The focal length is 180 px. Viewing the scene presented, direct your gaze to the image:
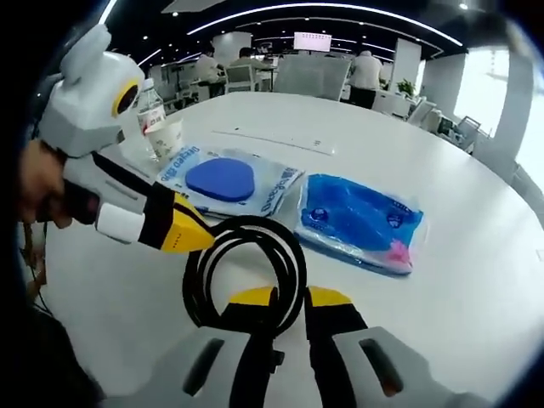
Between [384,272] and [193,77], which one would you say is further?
[193,77]

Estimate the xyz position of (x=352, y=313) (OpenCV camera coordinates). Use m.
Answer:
(0.032, 0.053, 0.075)

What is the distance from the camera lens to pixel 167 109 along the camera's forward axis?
320.8 centimetres

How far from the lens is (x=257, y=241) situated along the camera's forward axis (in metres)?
0.149

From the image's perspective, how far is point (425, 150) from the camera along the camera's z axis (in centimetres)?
44.1

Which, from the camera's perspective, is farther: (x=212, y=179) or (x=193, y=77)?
(x=193, y=77)

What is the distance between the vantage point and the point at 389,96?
201.2 cm

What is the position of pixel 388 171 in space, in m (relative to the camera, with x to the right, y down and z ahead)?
(0.197, -0.071, 0.307)

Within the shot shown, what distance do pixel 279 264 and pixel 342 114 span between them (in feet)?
2.034

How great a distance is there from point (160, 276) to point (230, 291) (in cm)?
8.2

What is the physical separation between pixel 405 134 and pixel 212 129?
2.106ft

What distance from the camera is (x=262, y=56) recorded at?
8.721 feet

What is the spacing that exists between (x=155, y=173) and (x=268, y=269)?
0.937 ft

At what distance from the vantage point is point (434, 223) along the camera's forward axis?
8.52 inches

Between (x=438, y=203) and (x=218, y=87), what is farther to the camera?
(x=218, y=87)

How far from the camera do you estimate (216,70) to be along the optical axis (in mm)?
2532

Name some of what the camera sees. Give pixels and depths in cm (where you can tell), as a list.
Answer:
- white table (475, 280)
- paper cup (166, 138): 23.6 cm

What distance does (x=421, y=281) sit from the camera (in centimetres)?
15.2
